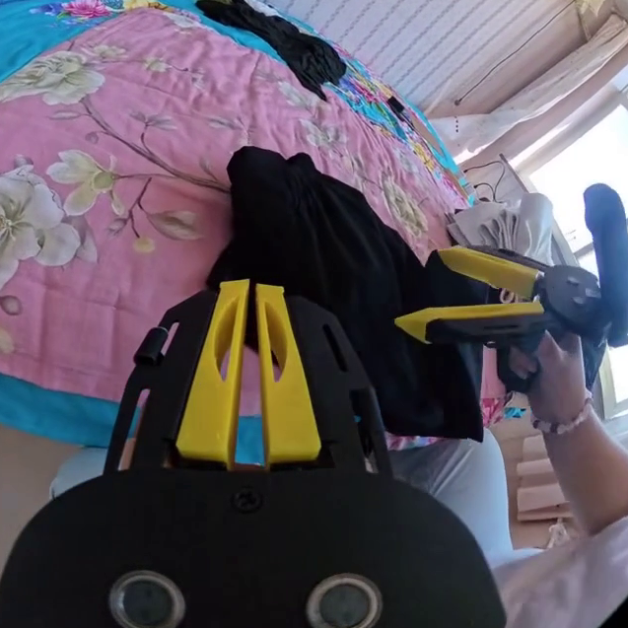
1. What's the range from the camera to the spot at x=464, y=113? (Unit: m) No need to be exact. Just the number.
1.59
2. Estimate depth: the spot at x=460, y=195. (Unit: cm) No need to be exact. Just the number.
113
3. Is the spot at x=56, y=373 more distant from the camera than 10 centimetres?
yes
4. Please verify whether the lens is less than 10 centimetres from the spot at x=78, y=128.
no
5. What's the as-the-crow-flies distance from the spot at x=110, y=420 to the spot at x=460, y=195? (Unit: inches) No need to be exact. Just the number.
56
